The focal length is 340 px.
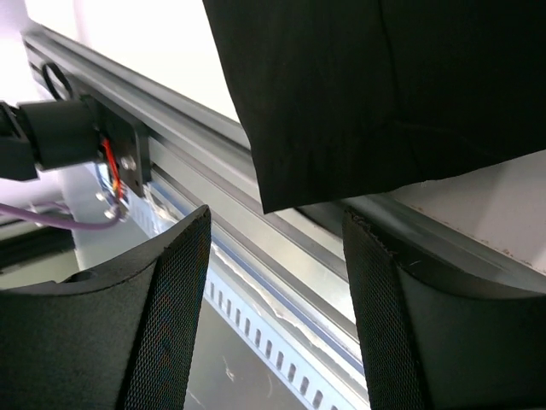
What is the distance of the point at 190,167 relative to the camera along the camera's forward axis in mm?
231

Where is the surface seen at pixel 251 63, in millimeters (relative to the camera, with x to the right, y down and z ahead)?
(-12, -69, 159)

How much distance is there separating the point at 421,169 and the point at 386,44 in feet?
0.140

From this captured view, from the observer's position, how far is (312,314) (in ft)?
0.558

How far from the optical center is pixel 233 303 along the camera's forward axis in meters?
0.233

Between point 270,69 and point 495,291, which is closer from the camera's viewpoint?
point 495,291

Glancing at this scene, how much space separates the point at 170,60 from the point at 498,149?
0.643 feet

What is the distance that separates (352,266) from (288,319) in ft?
0.243

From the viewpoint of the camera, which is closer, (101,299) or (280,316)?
(101,299)

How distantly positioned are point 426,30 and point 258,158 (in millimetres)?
91

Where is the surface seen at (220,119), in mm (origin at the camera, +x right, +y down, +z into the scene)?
(-33, -52, 197)

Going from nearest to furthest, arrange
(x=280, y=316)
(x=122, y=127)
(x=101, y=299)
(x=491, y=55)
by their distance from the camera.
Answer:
(x=101, y=299), (x=491, y=55), (x=280, y=316), (x=122, y=127)

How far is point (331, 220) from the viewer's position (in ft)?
0.497

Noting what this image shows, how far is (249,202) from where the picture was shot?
189 millimetres

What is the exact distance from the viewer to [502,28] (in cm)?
8.7

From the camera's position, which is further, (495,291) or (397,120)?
(397,120)

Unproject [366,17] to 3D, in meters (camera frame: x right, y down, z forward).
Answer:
(0.030, -0.064, 0.111)

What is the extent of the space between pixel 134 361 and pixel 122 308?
0.014 m

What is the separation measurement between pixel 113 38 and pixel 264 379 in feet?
0.955

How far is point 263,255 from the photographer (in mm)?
189

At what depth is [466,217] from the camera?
109 mm

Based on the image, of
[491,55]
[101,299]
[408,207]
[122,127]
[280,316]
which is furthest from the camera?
[122,127]

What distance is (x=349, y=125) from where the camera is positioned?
0.424 feet
